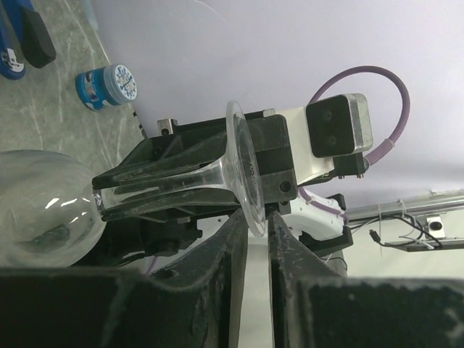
<question>Planning a pinch grasp on the small blue-capped jar: how wide is it (inches)?</question>
<answer>It measures about 2.3 inches.</answer>
